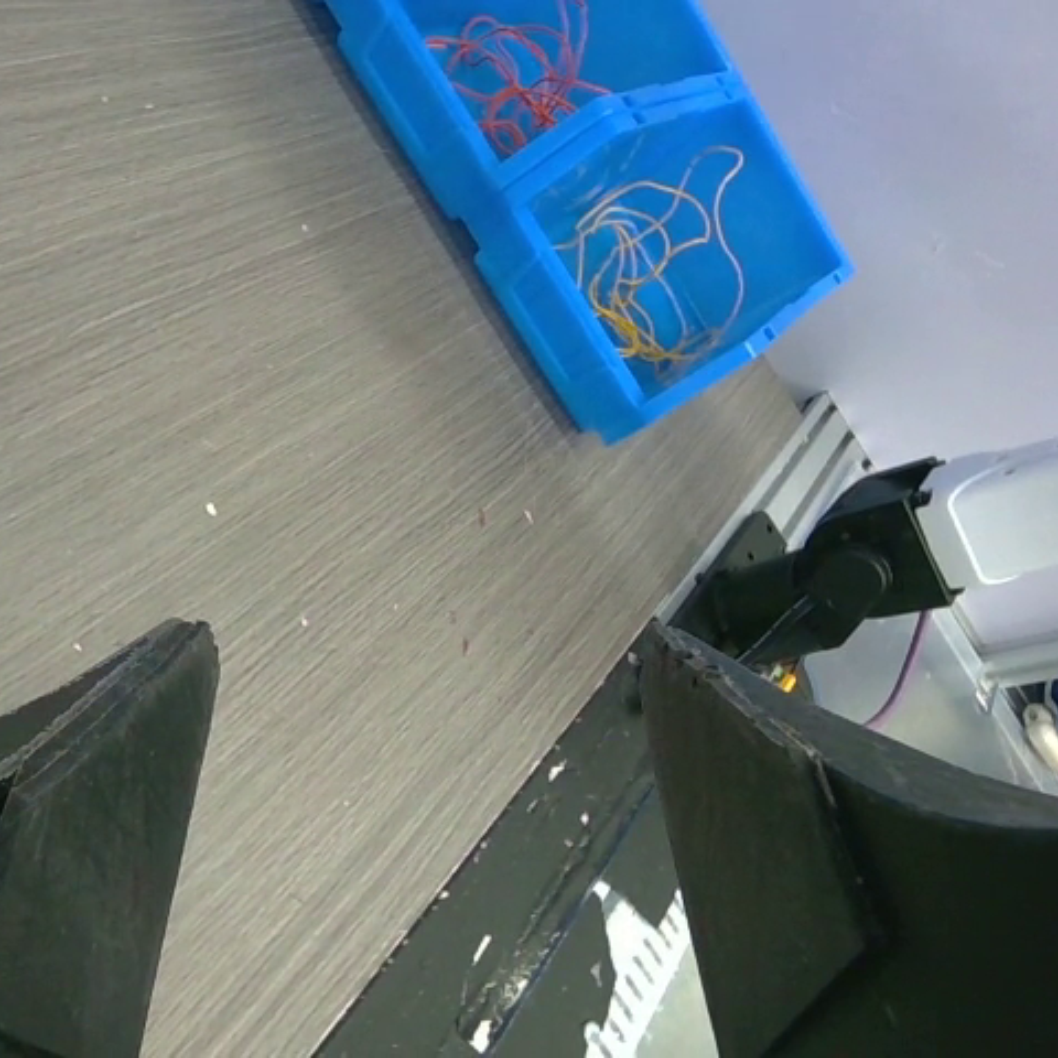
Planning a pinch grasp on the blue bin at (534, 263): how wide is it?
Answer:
about 148 mm
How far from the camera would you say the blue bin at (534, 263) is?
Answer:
about 478 mm
